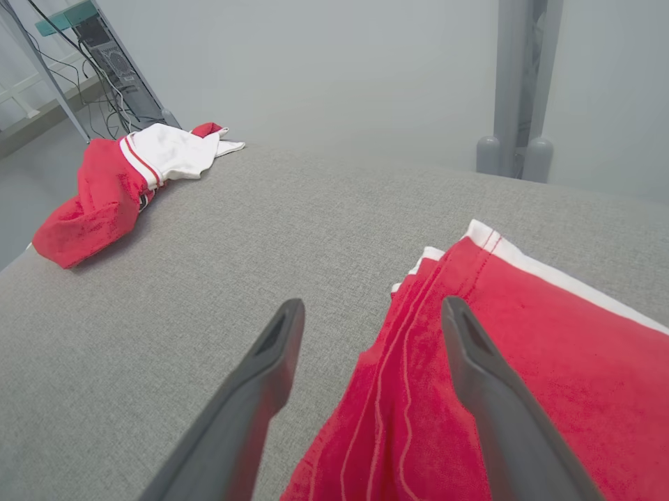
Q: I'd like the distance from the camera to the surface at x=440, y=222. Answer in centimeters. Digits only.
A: 25.9
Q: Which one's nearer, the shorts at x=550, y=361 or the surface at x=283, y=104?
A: shorts at x=550, y=361
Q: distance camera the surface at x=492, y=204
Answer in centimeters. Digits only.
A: 26.2
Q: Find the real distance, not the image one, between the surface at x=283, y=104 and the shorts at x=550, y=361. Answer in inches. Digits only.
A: 28.2
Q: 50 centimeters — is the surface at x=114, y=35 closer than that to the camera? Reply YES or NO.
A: NO.
